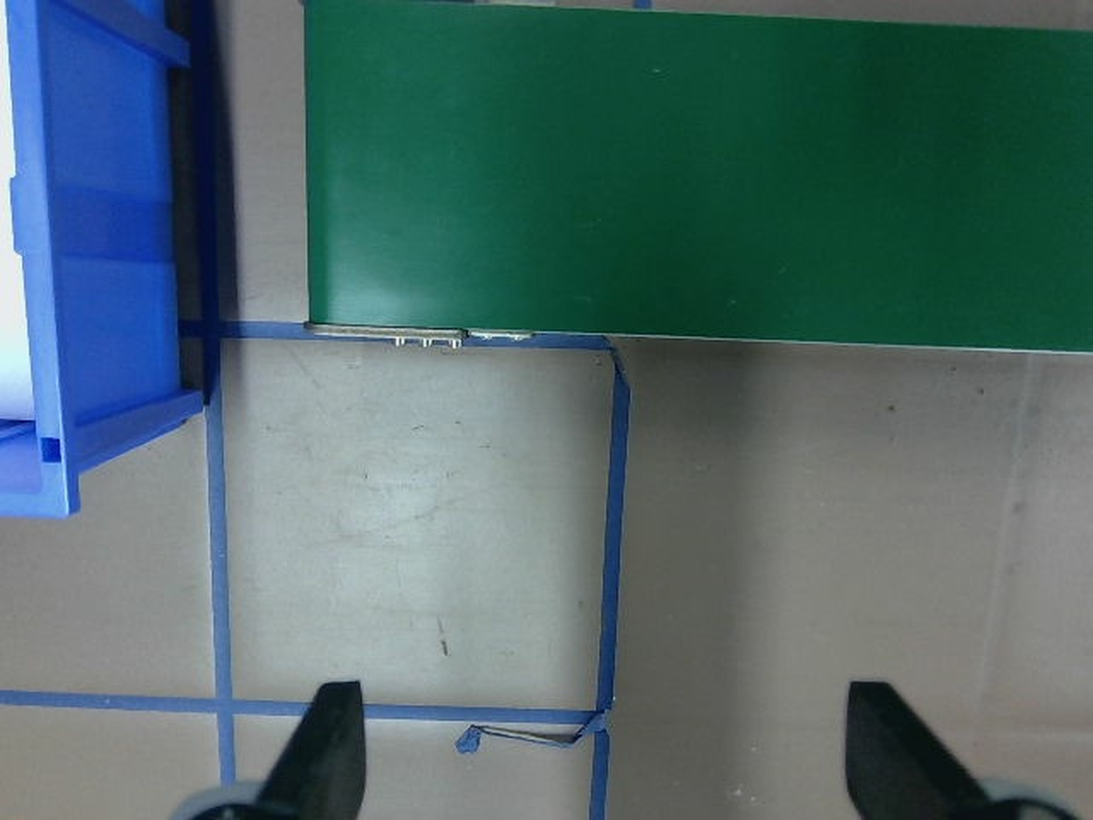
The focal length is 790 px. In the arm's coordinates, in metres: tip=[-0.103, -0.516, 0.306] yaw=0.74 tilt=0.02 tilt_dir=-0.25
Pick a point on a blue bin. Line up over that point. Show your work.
Blue bin: at (93, 60)
Going straight down, the gripper lands at: (570, 441)
Offset right in the picture ~ -0.214 m
Offset up in the picture ~ 0.194 m
Picture right, in the arm's axes = (cos(yaw), sin(yaw)) = (cos(0.74), sin(0.74)) = (0.738, 0.674)
Picture up, in the arm's axes = (-sin(yaw), cos(yaw)) = (-0.674, 0.738)
Move = offset right * picture right + offset up * picture up = -0.214 * (0.738, 0.674) + 0.194 * (-0.674, 0.738) = (-0.289, -0.001) m
New position = tip + move = (-0.103, -0.516) + (-0.289, -0.001) = (-0.392, -0.517) m
Distance to move = sqrt((-0.289)**2 + (-0.001)**2) = 0.289 m
Lined up to begin with (within 0.02 m)? 0.289 >= 0.02, so no
